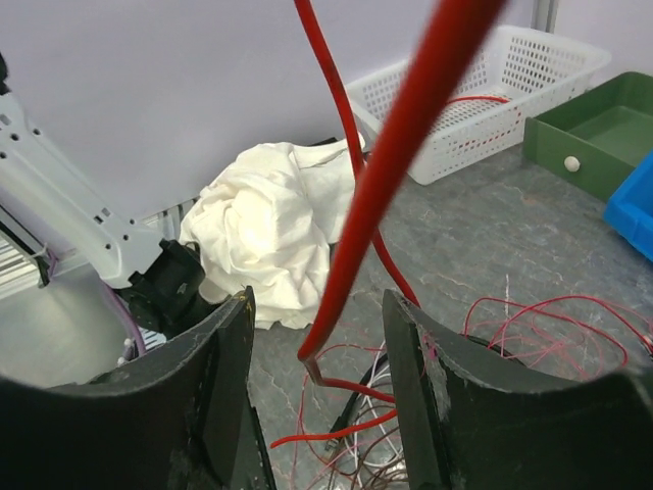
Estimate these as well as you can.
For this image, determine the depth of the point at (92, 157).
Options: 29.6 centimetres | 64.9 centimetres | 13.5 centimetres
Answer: 64.9 centimetres
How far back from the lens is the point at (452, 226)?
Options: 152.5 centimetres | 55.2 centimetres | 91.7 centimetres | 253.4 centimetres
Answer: 55.2 centimetres
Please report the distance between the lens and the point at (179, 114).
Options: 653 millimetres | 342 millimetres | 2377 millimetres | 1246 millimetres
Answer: 653 millimetres
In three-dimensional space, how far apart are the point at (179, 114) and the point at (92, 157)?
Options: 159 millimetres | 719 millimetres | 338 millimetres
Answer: 159 millimetres
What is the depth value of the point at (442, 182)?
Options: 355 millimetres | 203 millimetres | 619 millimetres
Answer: 619 millimetres
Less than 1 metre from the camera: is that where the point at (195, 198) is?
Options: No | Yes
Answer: Yes
